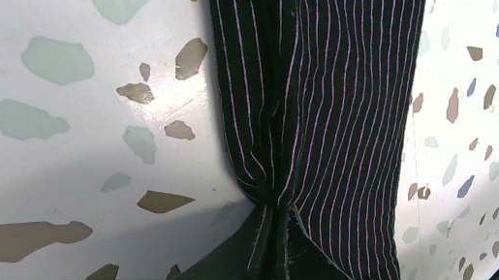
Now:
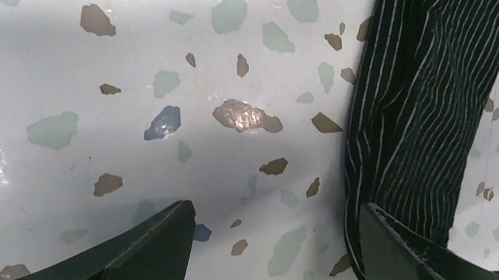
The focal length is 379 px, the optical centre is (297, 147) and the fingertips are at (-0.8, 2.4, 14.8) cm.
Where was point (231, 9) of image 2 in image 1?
out of view
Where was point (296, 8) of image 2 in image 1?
[46, 66]
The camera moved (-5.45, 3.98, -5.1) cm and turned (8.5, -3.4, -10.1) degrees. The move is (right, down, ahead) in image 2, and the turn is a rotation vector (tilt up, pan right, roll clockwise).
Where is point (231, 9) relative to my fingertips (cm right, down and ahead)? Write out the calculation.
In image 1: out of view, so can't triangulate
Estimated depth ≈ 14.0 cm
Right of the camera = (x - centre x) × depth / focal length = (231 - 297) × 14.0 / 379 = -2.4 cm
Down from the camera = (y - centre y) × depth / focal length = (9 - 147) × 14.0 / 379 = -5.1 cm
From the fingertips = (right, down, depth) - fingertips = (-2.4, -5.1, 14.0) - (-0.8, 2.4, 14.8) = (-1.6, -7.5, -0.8) cm
Is that point where the fingertips would close? no
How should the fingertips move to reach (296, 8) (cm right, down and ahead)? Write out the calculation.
In image 1: (46, 66)
Lens distortion: small
Corrected for the turn = (46, 66) rotated by (-8.5, 3.4, 10.1) degrees = (95, 87)
Disparity in x = 95 - 296 = -201 px
Pixels from centre = 95 - 297 = -202 px
Depth = (focal length × move right - pixels from centre × move ahead) / disparity = (379 × (-5.45) - (-202) × (-5.1)) / (-201) = (-2065.55 - 1030.2) / (-201) = -3095.75 / (-201) = 15.4 cm
Right of the camera = (x - centre x) × depth / focal length = (296 - 297) × 15.4 / 379 = 0.0 cm
Down from the camera = (y - centre y) × depth / focal length = (8 - 147) × 15.4 / 379 = -5.6 cm
From the fingertips = (right, down, depth) - fingertips = (0.0, -5.6, 15.4) - (-0.8, 2.4, 14.8) = (0.8, -8.0, 0.6) cm
Is that point where the fingertips would close? no
